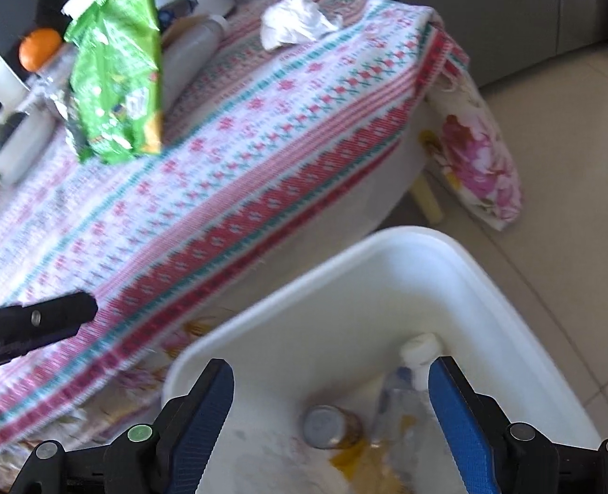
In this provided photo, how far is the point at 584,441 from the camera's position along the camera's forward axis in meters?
0.118

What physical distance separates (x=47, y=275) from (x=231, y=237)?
207 mm

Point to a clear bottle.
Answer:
(402, 402)

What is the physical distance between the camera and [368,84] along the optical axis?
22.2 centimetres

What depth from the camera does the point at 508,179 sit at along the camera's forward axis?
0.348 m

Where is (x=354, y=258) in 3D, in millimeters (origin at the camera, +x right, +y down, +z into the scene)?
(32, 7, 219)

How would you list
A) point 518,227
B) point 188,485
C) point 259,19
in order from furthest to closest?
point 518,227, point 259,19, point 188,485

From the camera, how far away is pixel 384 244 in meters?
0.217

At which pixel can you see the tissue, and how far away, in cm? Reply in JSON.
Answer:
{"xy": [295, 19], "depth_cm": 27.2}

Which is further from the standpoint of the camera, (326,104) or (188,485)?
(326,104)

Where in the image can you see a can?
(328, 425)

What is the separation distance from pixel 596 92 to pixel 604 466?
33.09 inches

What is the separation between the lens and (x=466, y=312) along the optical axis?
208mm

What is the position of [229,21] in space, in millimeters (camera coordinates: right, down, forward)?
(-115, -328, 425)

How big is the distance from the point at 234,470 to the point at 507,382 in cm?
19.8

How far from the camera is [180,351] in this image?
9.93 inches

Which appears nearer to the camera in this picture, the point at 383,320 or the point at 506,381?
the point at 506,381

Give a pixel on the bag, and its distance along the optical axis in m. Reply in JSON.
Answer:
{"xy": [117, 68], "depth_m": 0.260}

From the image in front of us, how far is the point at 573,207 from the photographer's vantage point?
42.1 cm

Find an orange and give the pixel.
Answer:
[41,48]

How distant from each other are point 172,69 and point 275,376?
309mm

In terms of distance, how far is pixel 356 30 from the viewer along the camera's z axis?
26.9 centimetres

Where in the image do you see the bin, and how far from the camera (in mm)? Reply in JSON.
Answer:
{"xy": [424, 251], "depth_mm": 212}
